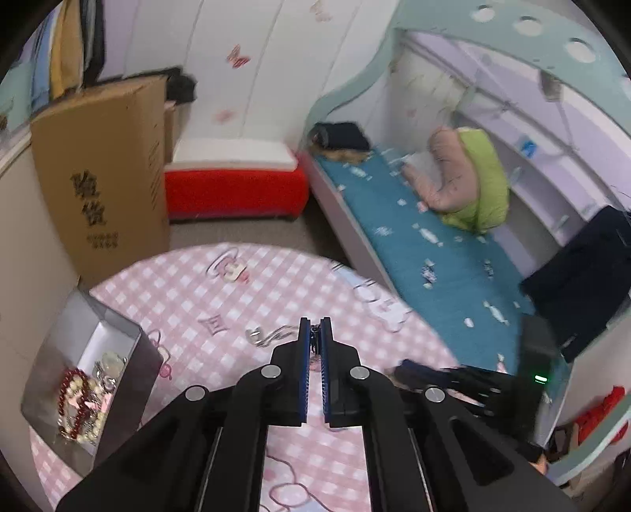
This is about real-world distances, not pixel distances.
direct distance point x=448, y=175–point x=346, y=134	62 cm
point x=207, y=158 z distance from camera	101 cm
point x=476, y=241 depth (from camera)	123 cm
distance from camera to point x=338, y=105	124 cm
